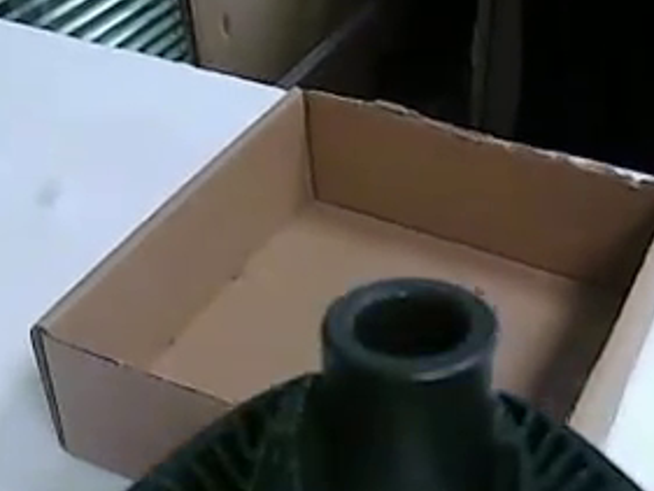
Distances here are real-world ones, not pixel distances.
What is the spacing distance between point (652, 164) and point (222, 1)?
22.45 inches

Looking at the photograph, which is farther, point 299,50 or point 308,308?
point 299,50

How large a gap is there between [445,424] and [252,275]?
0.28 m

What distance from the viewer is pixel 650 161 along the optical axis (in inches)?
39.15

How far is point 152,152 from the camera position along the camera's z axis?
46.7cm

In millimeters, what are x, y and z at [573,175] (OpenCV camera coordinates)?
(87, -25, 365)

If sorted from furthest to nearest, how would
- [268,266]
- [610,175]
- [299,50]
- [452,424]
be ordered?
1. [299,50]
2. [268,266]
3. [610,175]
4. [452,424]

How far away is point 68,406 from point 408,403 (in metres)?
0.22

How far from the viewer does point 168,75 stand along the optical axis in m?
0.52

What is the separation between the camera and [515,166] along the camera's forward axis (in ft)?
1.23

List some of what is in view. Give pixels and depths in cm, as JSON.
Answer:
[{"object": "black sleeve", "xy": [408, 452], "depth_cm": 12.3}, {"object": "cardboard box", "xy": [275, 282], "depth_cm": 39.3}]

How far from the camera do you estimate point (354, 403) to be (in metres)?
0.12

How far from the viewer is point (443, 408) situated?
0.12 meters

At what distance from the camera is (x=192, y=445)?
4.79 inches

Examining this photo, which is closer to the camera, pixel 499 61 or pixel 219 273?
pixel 219 273

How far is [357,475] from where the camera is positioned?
5.04 inches

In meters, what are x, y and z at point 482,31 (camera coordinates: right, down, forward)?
(0.185, -0.255, 1.236)
